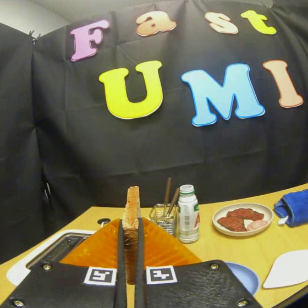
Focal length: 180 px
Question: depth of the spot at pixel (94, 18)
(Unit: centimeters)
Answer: The depth is 79.4 cm.

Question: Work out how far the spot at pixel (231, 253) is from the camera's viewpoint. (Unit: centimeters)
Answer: The camera is 37.4 cm from the spot at pixel (231, 253).

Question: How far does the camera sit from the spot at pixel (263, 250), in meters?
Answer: About 0.343 m.

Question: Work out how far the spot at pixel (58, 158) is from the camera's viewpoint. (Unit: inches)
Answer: The spot at pixel (58, 158) sits about 34.9 in away.

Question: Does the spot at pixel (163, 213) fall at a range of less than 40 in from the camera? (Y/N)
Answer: Y

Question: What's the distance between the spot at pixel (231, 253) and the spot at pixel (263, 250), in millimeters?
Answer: About 96 mm apart.

